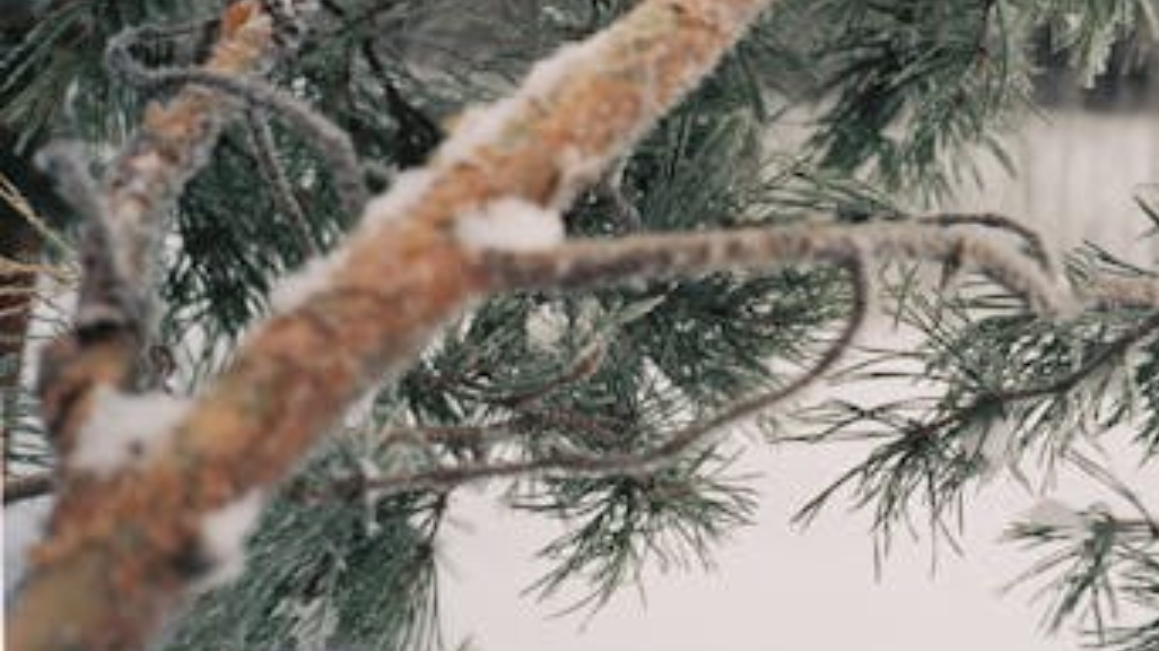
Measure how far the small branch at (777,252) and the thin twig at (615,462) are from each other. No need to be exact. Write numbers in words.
six inches
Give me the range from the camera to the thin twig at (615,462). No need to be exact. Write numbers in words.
forty-one inches
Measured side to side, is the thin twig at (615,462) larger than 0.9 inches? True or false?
false
